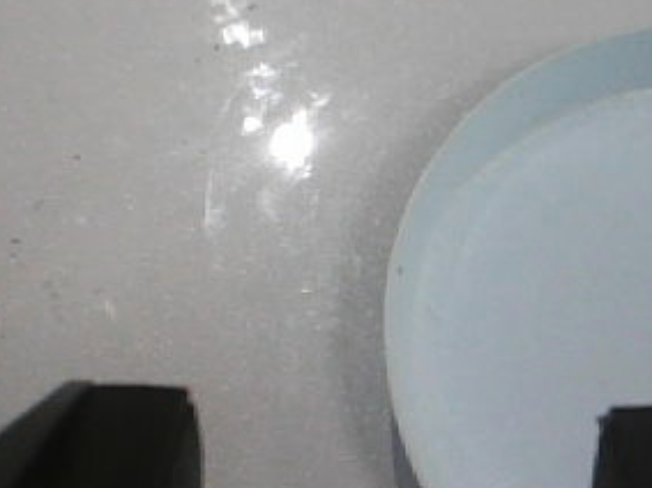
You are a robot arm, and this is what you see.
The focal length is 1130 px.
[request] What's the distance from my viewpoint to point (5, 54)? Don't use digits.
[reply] thirty-four centimetres
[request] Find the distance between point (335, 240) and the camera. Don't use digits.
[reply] thirty-one centimetres
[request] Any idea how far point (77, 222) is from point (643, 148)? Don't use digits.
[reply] sixteen centimetres
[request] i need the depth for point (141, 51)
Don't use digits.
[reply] thirty-four centimetres
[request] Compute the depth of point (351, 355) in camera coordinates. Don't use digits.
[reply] thirty centimetres
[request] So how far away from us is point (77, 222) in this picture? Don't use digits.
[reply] thirty-one centimetres
